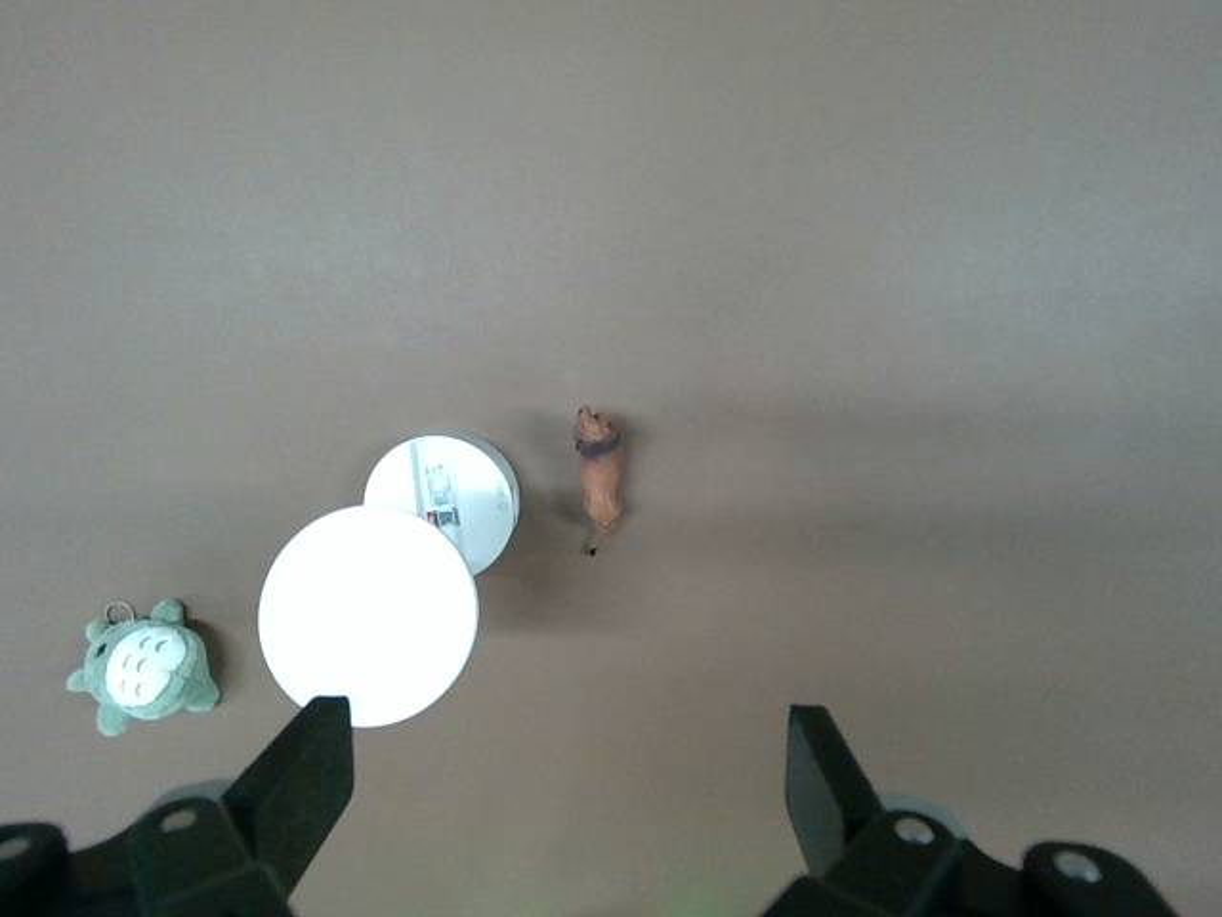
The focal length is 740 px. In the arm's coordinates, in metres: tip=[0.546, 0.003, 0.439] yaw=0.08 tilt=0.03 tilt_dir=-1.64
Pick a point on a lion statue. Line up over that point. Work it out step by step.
Lion statue: pixel (602, 480)
Going straight down, the gripper lands at: (606, 486)
Gap right in the picture: about -0.003 m
Gap up in the picture: about 0.005 m
Picture right, in the arm's axes = (cos(yaw), sin(yaw)) = (cos(0.08), sin(0.08)) = (0.997, 0.080)
Picture up, in the arm's axes = (-sin(yaw), cos(yaw)) = (-0.080, 0.997)
Move = gap right * picture right + gap up * picture up = -0.003 * (0.997, 0.080) + 0.005 * (-0.080, 0.997) = (-0.003, 0.005) m
Target = tip + move = (0.546, 0.003) + (-0.003, 0.005) = (0.543, 0.008) m
Length of the move = sqrt((-0.003)^2 + 0.005^2) = 0.006 m
Lined up already (within 0.02 m)? 0.006 < 0.02, so yes
